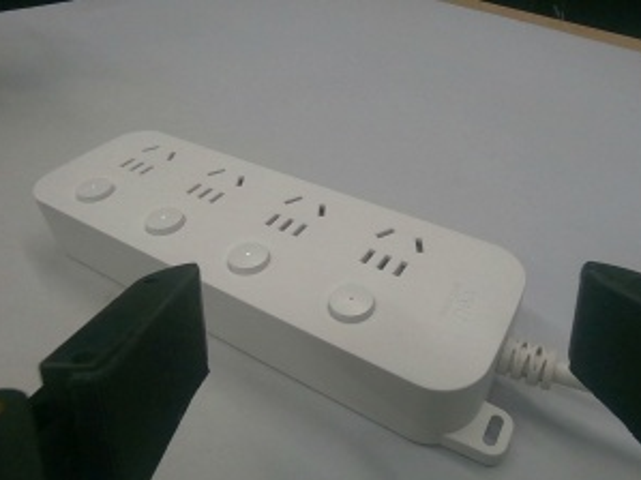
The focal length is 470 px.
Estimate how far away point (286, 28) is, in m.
0.454
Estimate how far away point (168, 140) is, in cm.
22.9
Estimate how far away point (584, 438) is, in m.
0.148
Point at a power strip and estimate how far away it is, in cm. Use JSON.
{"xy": [281, 258], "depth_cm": 16.6}
